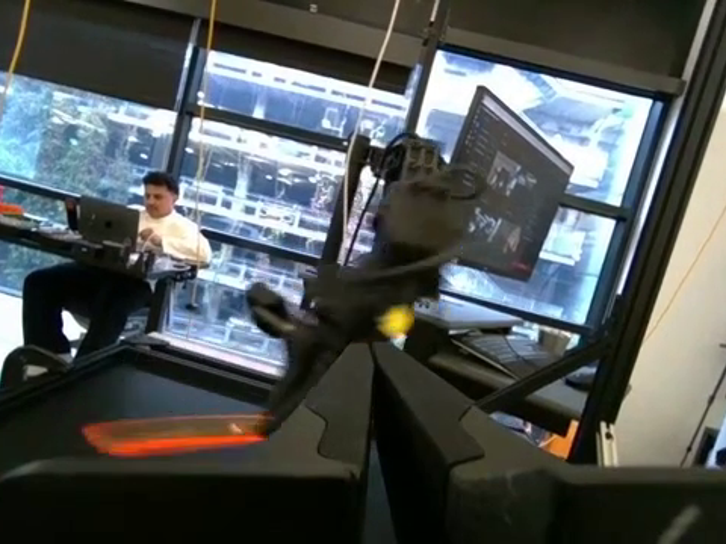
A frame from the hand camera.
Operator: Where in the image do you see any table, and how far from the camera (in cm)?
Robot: (59, 244), 183 centimeters
